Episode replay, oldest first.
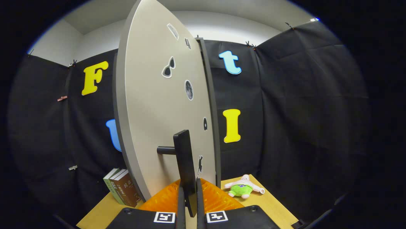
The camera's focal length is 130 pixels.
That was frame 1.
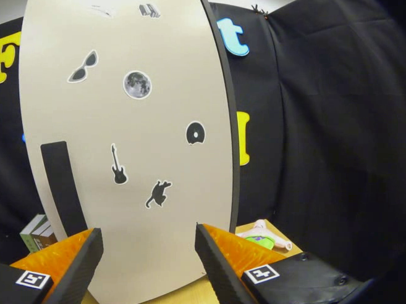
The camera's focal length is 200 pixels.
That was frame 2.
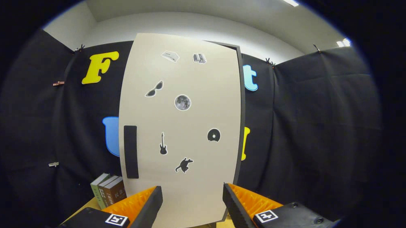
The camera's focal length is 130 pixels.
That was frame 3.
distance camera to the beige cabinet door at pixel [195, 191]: 32.0 cm
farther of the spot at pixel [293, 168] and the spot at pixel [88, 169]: the spot at pixel [293, 168]
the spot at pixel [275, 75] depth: 106.6 cm
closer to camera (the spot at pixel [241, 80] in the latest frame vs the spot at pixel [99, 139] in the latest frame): the spot at pixel [241, 80] in the latest frame
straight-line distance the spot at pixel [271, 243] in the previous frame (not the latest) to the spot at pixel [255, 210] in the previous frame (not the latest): 49.5 cm
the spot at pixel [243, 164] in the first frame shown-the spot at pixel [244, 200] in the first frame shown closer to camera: the spot at pixel [244, 200] in the first frame shown
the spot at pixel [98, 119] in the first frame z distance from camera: 71.4 cm
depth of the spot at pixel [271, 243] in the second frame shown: 69.4 cm
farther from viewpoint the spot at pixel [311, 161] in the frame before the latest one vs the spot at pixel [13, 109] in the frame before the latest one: the spot at pixel [311, 161] in the frame before the latest one
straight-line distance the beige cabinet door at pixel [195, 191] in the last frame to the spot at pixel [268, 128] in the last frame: 93.4 cm
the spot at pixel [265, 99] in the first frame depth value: 103.9 cm
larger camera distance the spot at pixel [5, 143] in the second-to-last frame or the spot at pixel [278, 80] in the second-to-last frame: the spot at pixel [278, 80] in the second-to-last frame
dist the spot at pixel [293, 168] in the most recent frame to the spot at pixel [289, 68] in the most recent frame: 94.0 cm
